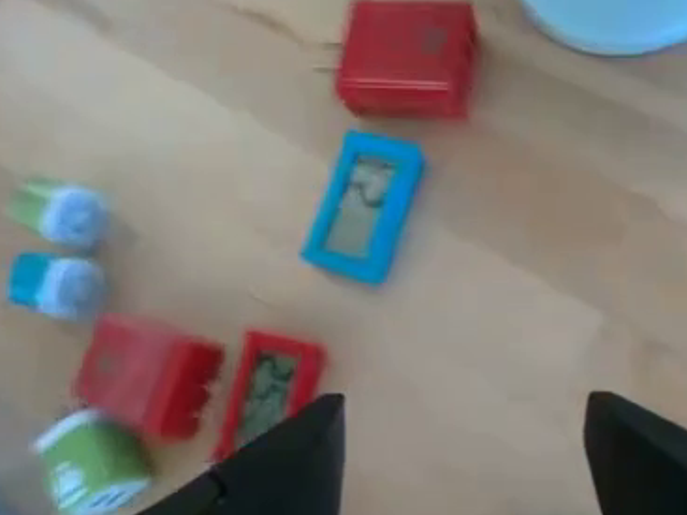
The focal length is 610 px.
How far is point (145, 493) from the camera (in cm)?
29.0
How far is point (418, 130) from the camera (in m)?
0.280
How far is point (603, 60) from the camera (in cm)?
26.0
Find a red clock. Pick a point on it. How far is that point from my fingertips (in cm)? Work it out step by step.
Where the fingertips would meet: pixel (474, 420), depth ≈ 10.9 cm
Red clock: pixel (407, 66), depth ≈ 25.8 cm
Ahead = object depth - fingertip depth = 25.8 - 10.9 = 14.9 cm
Right of the fingertips ≈ -1.4 cm
Down from the fingertips ≈ -12.5 cm
Total distance = √(ahead² + right² + down²) = √(14.9² + (-1.4)² + (-12.5)²) = 19.5 cm
